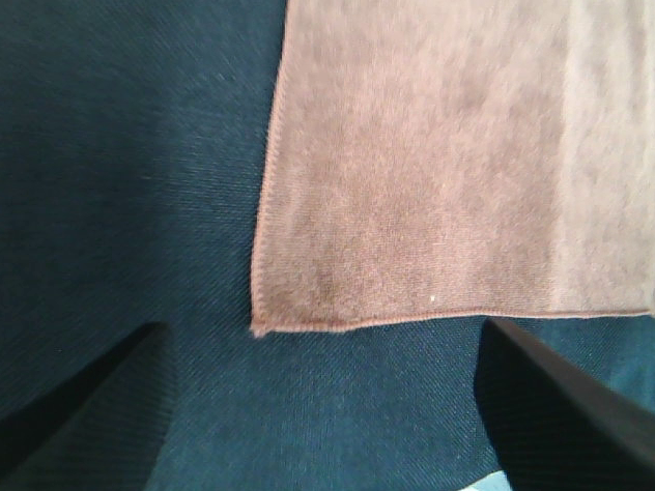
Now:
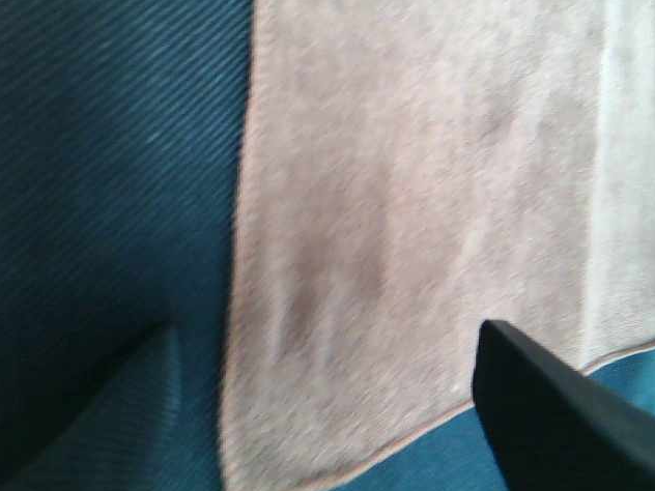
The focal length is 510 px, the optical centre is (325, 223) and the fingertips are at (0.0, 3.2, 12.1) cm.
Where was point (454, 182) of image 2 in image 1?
[433, 140]
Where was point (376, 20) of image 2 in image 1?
[372, 19]
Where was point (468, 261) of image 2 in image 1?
[446, 203]
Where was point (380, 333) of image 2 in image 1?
[369, 239]
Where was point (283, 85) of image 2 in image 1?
[304, 54]
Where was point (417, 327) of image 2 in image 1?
[399, 242]
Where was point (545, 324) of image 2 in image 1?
[517, 268]
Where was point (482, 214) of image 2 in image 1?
[457, 168]
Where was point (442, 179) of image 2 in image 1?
[423, 136]
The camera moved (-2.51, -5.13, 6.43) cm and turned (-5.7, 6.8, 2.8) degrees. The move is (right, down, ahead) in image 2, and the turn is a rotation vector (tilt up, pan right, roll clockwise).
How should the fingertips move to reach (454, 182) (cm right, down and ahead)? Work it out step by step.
In image 1: (433, 140)
Lens distortion: small
Corrected for the turn = (433, 140) rotated by (5.7, -6.8, -2.8) degrees = (367, 85)
Disparity in y = 85 - 182 = -97 px
Pixels from centre = 85 - 223 = -138 px
Depth = (focal length · move down - pixels from centre · move ahead) / disparity = (510 · (-5.13) - (-138) · 6.43) / (-97) = (-2616.3 - (-887.34)) / (-97) = -1728.96 / (-97) = 17.8 cm
Right of the camera = (x - centre x) · depth / focal length = (454 - 325) · 17.8 / 510 = 4.5 cm
Down from the camera = (y - centre y) · depth / focal length = (182 - 223) · 17.8 / 510 = -1.4 cm
Offset = (right, down, depth) - fingertips = (4.5, -1.4, 17.8) - (0.0, 3.2, 12.1) = (4.5, -4.6, 5.7) cm
Between the fingers? no
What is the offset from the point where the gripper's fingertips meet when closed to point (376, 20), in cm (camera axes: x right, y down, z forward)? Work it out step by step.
In image 1: (372, 19)
Lens distortion: small
Corrected for the turn = (372, 19) rotated by (5.7, -6.8, -2.8) degrees = (300, -43)
Disparity in x = 300 - 376 = -76 px
Pixels from centre = 300 - 325 = -25 px
Depth = (focal length · move right - pixels from centre · move ahead) / disparity = (510 · (-2.51) - (-25) · 6.43) / (-76) = (-1280.1 - (-160.75)) / (-76) = -1119.35 / (-76) = 14.7 cm
Right of the camera = (x - centre x) · depth / focal length = (376 - 325) · 14.7 / 510 = 1.5 cm
Down from the camera = (y - centre y) · depth / focal length = (20 - 223) · 14.7 / 510 = -5.9 cm
Offset = (right, down, depth) - fingertips = (1.5, -5.9, 14.7) - (0.0, 3.2, 12.1) = (1.5, -9.1, 2.6) cm
Between the fingers? no
